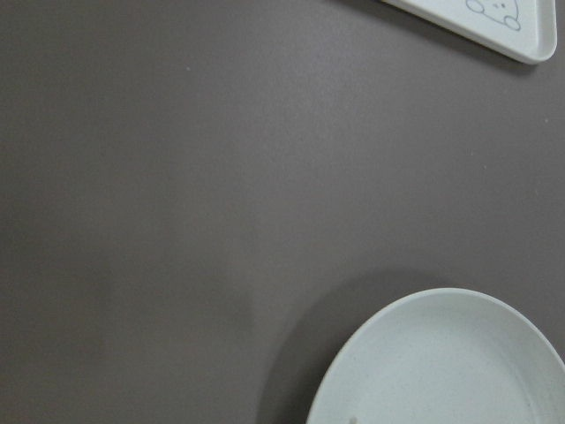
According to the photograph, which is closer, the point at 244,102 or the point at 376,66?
the point at 244,102

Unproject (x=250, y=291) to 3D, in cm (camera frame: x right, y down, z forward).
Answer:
(-1.8, 4.3, 23.0)

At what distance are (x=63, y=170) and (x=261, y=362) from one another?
0.476 ft

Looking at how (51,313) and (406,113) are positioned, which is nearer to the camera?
(51,313)

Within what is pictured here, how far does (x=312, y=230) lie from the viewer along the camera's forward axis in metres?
0.251

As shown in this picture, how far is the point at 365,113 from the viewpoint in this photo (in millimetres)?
282

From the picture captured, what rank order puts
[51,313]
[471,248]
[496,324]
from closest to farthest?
[51,313], [496,324], [471,248]

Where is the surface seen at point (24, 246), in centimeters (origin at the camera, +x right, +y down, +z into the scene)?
(-12.5, 1.6, 19.8)

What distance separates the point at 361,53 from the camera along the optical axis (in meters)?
0.291

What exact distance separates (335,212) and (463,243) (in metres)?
0.100

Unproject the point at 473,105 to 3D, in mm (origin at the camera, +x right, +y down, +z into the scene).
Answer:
(148, -84, 318)

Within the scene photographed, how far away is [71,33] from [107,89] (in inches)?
1.45

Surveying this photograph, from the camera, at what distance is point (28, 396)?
0.186 m

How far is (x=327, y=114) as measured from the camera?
0.891 feet

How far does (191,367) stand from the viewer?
0.212 metres

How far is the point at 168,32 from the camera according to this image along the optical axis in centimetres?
24.5

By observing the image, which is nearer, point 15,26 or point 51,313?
point 51,313

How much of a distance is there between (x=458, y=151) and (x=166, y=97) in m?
0.209

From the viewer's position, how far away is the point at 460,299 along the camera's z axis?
24.6 centimetres

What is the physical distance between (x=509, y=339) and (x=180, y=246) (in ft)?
0.708

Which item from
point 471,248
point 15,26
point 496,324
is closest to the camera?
point 15,26

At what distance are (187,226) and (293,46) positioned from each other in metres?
0.141

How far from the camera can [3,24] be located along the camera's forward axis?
0.215 m
